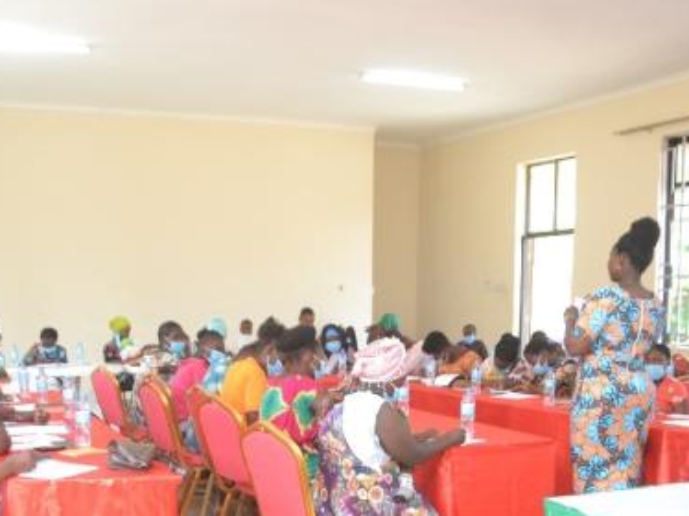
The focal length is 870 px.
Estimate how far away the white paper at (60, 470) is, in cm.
296.2
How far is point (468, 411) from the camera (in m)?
3.957
